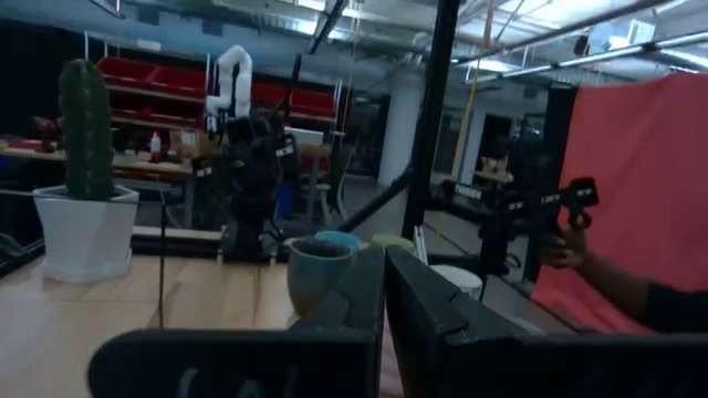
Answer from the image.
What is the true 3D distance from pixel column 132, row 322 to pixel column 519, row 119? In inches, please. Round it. around 215 inches
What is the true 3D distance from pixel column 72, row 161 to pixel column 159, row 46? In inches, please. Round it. around 199 inches
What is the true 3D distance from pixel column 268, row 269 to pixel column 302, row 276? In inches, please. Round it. around 9 inches
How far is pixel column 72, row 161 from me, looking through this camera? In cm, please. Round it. around 58 centimeters
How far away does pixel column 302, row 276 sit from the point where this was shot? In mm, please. around 548 millimeters
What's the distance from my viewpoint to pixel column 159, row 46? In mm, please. around 4706 millimeters
